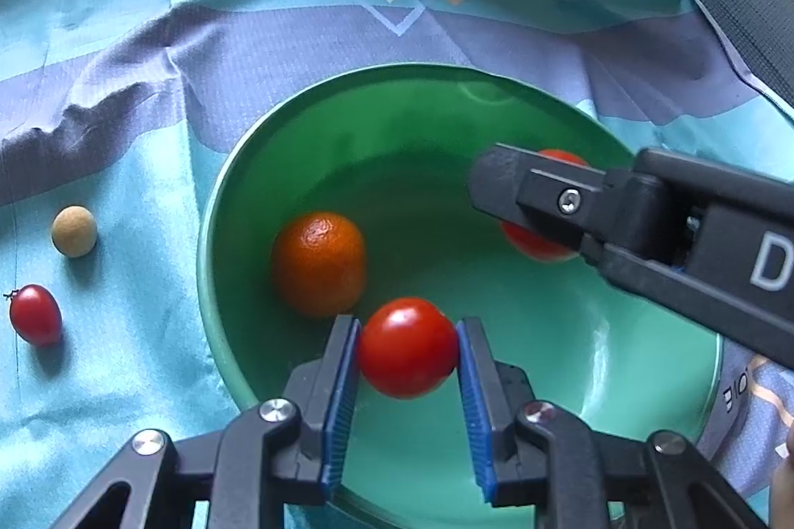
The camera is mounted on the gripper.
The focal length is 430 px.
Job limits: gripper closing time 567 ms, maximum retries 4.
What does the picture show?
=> A gripper holds a red tomato over a green bowl containing an orange fruit and another red item, with two small round items on the cloth to the left.
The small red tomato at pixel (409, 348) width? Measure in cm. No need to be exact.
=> Approximately 3 centimetres.
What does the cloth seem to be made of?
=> Thin, shiny synthetic fabric
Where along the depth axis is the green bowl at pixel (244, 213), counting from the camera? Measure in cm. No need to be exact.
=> 15 centimetres, roughly.
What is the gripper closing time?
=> 567 ms
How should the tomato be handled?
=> Grip it gently so the soft skin doesn't get squashed or split.
